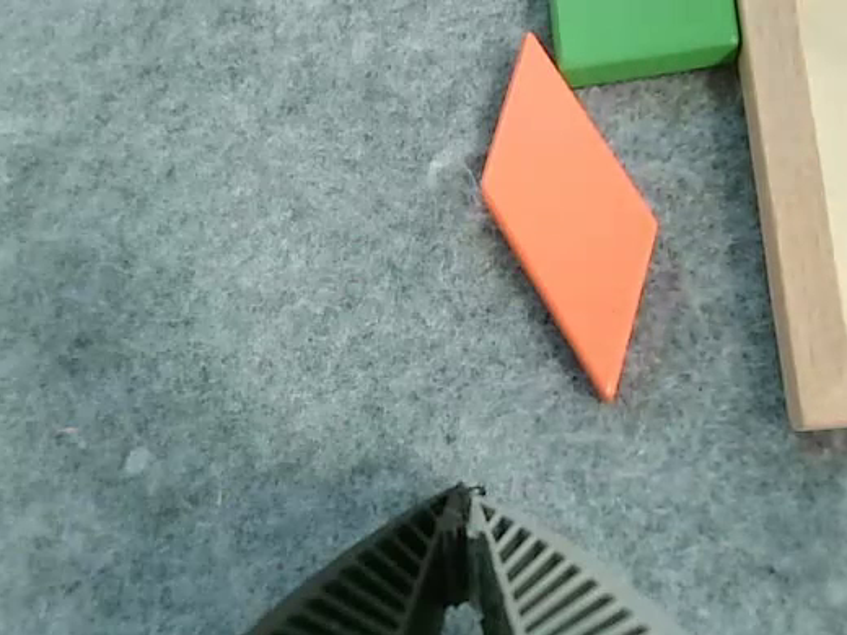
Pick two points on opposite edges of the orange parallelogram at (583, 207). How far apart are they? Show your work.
Physical span ≈ 2.5 cm
Opposite edges: (513, 251), (630, 180)
Span in the image = sqrt((630 - 513)^2 + (251 - 180)^2) = 137 px
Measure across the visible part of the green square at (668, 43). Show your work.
Physical span ≈ 3.5 cm
Opposite edges: (552, 43), (738, 43)
Span in the image = 738 - 552 = 186 px
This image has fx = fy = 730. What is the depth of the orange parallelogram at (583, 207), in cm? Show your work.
Distance from the camera = focal length * physical span / span in the image = 730 * 2.5 / 137 = 13.3 cm
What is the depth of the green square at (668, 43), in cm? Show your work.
Distance from the camera = focal length * physical span / span in the image = 730 * 3.5 / 186 = 13.7 cm
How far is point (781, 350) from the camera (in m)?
0.13
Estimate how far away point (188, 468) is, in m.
0.15
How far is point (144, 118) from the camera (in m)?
0.17
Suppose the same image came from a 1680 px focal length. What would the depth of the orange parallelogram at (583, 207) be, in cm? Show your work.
Distance from the camera = focal length * physical span / span in the image = 1680 * 2.5 / 137 = 30.7 cm
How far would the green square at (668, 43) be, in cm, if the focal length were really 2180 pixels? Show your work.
Distance from the camera = focal length * physical span / span in the image = 2180 * 3.5 / 186 = 41.0 cm
